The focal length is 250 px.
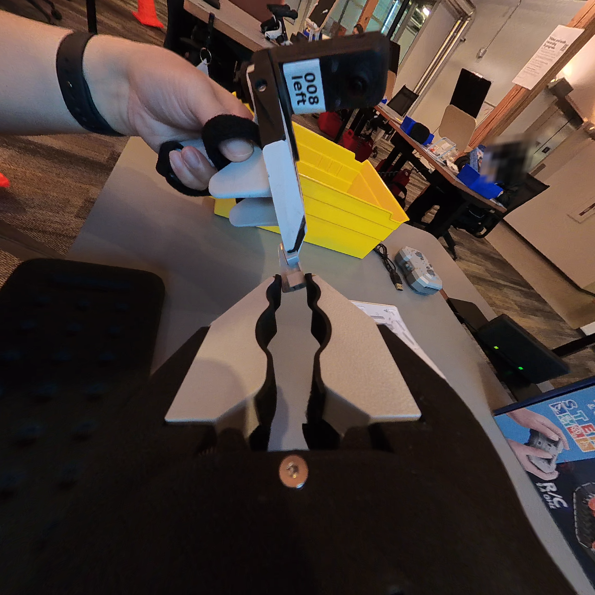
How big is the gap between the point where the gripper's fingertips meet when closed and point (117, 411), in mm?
139

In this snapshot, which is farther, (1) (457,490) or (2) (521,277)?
(2) (521,277)

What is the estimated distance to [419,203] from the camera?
275.8 centimetres

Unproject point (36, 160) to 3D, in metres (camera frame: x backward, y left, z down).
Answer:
(-1.164, 1.219, -0.641)

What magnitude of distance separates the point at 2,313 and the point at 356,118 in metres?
4.170

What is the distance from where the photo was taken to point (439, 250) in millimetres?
677

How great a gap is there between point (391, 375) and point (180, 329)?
204 mm

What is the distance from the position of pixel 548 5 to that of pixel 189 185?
723.2cm

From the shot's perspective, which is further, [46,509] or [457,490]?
[46,509]

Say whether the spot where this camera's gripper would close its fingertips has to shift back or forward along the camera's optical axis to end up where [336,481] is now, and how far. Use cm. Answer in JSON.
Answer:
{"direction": "back", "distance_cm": 10.5}

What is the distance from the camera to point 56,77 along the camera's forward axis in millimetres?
185

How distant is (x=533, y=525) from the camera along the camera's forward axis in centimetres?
26.1

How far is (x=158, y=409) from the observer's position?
0.066 meters

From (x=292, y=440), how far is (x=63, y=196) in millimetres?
1482

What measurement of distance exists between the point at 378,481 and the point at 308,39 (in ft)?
6.810

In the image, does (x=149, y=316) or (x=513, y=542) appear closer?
(x=513, y=542)

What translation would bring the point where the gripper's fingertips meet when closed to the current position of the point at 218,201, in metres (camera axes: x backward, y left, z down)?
(-0.177, 0.103, -0.114)

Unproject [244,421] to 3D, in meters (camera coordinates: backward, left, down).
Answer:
(-0.069, 0.015, 0.034)

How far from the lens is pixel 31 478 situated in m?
0.124

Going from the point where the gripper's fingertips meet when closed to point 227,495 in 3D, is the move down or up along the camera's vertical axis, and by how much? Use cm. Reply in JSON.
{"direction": "down", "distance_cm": 5.0}

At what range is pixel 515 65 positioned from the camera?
169.50 inches

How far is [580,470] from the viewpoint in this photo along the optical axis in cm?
26.4

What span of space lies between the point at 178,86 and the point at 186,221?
169mm

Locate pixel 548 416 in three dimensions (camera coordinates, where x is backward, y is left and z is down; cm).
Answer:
(-29.3, -29.4, 14.0)

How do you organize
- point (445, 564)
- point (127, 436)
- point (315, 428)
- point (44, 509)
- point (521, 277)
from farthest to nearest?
point (521, 277), point (315, 428), point (44, 509), point (127, 436), point (445, 564)

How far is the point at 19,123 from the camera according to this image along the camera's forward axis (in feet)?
0.682

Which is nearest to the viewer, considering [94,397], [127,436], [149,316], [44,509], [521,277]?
[127,436]
